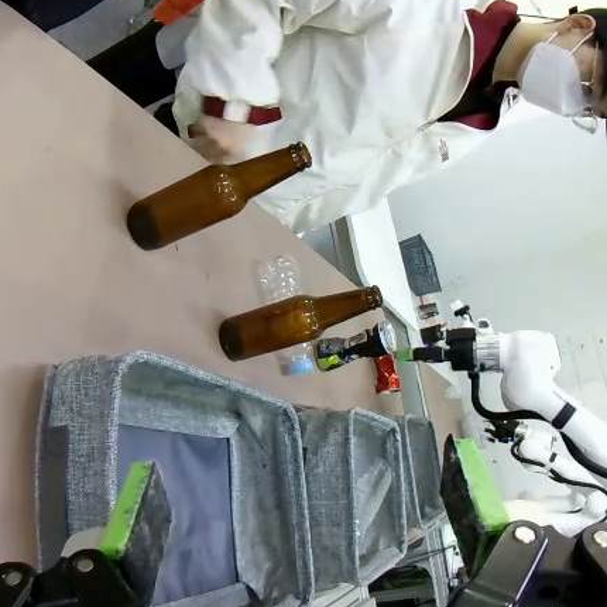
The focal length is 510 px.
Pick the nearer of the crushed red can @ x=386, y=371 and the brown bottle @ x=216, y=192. The brown bottle.
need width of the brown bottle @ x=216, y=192 2.0 in.
